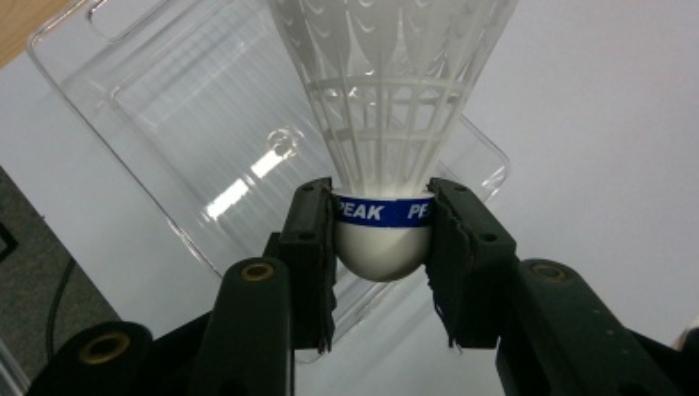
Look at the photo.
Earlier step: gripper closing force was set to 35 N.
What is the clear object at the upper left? A clear plastic tray
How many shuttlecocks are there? There is one shuttlecock.
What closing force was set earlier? The closing force was set to 35 N.
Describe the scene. A black two-fingered gripper holds a white shuttlecock by its rounded base, which has a blue band around it. Behind it, a clear plastic tray rests on a white surface. A dark cable and a patch of grey floor are visible at the left.
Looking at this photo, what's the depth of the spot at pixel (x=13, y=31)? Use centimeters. 30.2
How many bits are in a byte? Eight bits
